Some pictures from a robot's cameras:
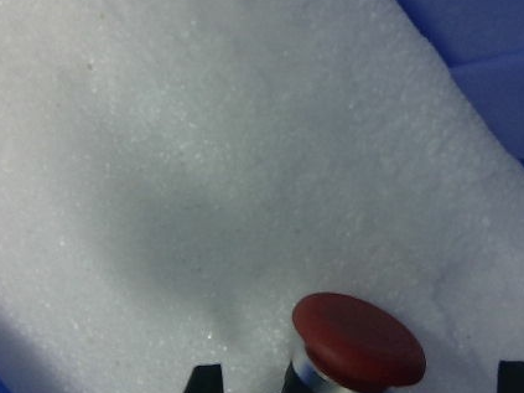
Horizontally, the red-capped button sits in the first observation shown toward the right.
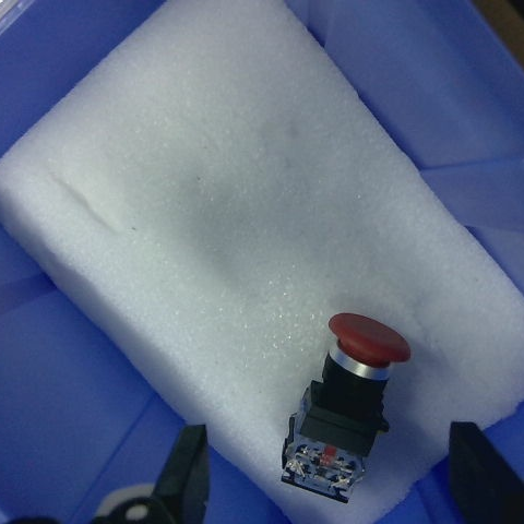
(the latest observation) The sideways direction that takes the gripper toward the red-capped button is right.
